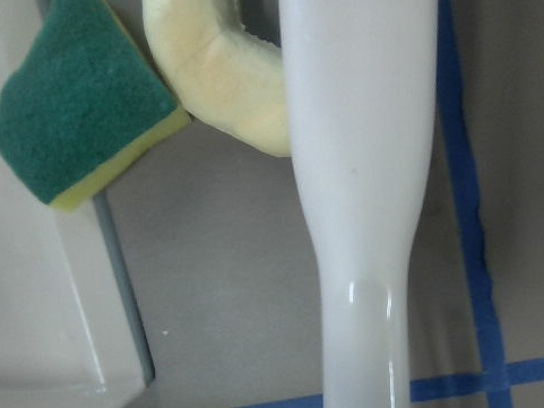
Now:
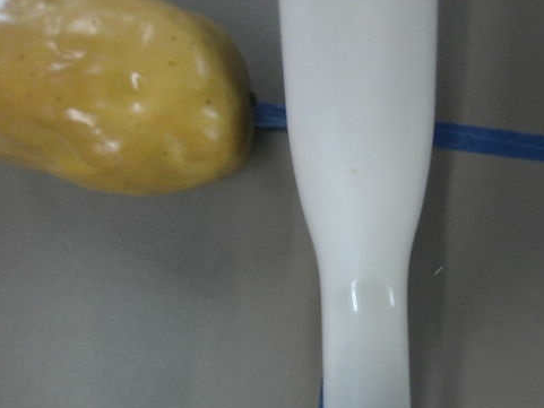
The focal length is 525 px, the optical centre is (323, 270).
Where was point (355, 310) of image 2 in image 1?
moved
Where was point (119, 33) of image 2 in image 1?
out of view
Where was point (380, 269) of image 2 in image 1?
moved
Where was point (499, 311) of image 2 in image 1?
out of view
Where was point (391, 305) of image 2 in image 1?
moved
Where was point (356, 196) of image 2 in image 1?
moved
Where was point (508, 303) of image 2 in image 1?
out of view
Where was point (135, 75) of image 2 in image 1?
out of view
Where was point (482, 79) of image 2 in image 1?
out of view
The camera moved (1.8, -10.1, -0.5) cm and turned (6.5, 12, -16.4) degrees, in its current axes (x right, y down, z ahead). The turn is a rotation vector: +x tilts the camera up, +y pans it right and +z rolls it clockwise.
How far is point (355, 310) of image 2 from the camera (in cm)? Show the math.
In image 1: it moved, so can't triangulate
Depth ≈ 12.8 cm
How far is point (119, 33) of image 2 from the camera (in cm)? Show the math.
In image 1: out of view, so can't triangulate
Depth ≈ 14.2 cm
